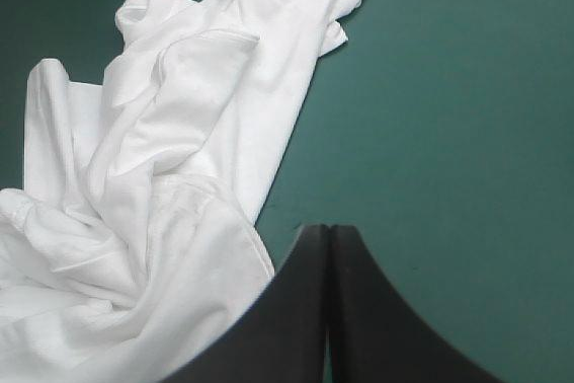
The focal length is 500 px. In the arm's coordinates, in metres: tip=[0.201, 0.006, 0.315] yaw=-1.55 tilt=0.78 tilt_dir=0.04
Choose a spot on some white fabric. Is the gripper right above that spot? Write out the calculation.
White fabric: at (134, 256)
Where the gripper would land: (327, 319)
Error right in the image ≈ -0.129 m
Error up in the image ≈ 0.037 m
Image right, in the arm's axes = (cos(yaw), sin(yaw)) = (cos(-1.55), sin(-1.55)) = (0.021, -1.000)
Image up, in the arm's axes = (-sin(yaw), cos(yaw)) = (1.000, 0.021)
Move = error right × image right + error up × image up = -0.129 × (0.021, -1.000) + 0.037 × (1.000, 0.021) = (0.034, 0.130) m
Target = tip + move = (0.201, 0.006) + (0.034, 0.130) = (0.235, 0.136) m
Length of the move = √(0.034² + 0.130²) = 0.134 m
Lined up (within 0.02 m)? 0.134 ≥ 0.02, so no
